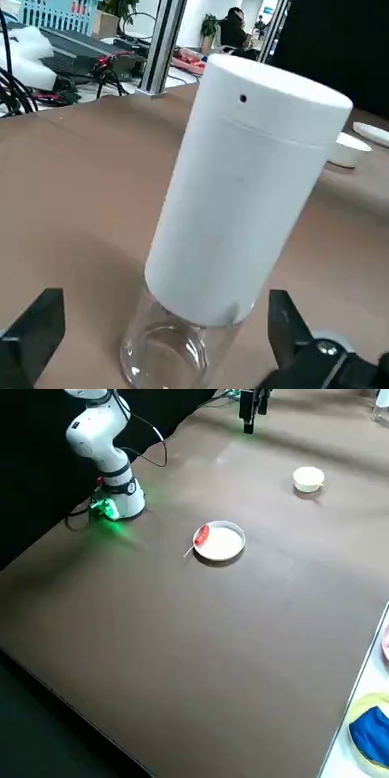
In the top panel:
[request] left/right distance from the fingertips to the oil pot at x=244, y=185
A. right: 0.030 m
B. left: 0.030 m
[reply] A. right: 0.030 m
